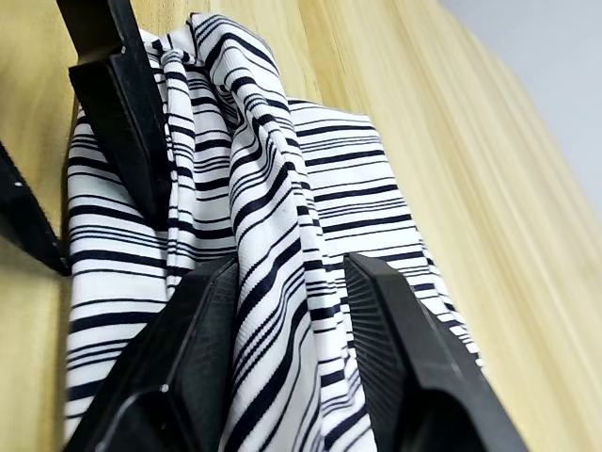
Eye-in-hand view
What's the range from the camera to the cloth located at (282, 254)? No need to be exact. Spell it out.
One hundred seven millimetres.

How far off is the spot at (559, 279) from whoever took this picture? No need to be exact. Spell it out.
Three hundred twenty-four millimetres.

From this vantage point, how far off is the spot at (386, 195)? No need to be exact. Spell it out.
One hundred eighty-nine millimetres.

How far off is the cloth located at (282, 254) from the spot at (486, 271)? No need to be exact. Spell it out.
Two hundred ten millimetres.

